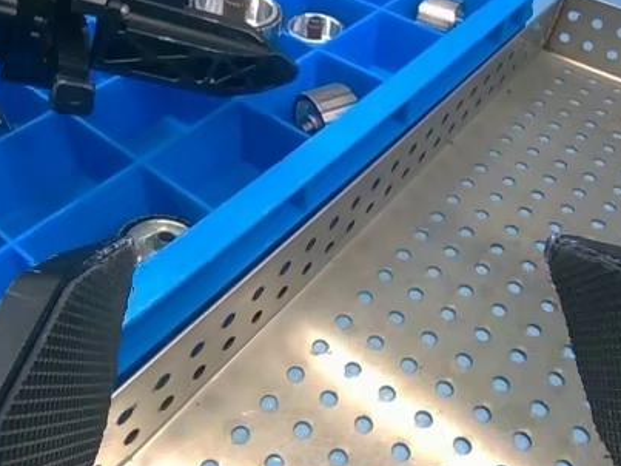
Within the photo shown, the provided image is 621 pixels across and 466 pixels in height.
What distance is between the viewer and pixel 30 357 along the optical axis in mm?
65

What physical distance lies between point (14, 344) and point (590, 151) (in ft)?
1.086

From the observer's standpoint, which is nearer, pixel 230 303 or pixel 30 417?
pixel 30 417

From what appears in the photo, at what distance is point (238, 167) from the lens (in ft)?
0.975

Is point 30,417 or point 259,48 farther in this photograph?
point 259,48

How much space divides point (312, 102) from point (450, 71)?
0.219 ft

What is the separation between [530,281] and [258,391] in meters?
0.129

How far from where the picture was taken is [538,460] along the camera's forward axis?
21.8 centimetres

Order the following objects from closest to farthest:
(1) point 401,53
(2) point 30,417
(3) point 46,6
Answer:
(2) point 30,417 → (3) point 46,6 → (1) point 401,53

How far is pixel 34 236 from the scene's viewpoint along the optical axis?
21.3cm

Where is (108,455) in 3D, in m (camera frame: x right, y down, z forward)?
(-0.063, 0.069, 0.190)

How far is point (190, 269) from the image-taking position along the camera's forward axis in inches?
7.39

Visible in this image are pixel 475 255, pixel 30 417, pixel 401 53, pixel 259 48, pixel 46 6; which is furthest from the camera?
pixel 401 53

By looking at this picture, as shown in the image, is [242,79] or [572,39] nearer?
[242,79]

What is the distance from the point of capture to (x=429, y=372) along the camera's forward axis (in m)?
0.236

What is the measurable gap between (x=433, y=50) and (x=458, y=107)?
0.113 ft

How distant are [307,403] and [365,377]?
2.5 centimetres

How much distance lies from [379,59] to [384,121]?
11.2 cm

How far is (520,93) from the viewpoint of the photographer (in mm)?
363

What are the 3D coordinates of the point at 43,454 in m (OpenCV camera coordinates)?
(-0.030, 0.025, 0.067)

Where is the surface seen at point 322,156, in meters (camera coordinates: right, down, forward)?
(0.005, -0.029, 0.230)

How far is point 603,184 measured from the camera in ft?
1.046

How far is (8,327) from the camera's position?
0.224ft
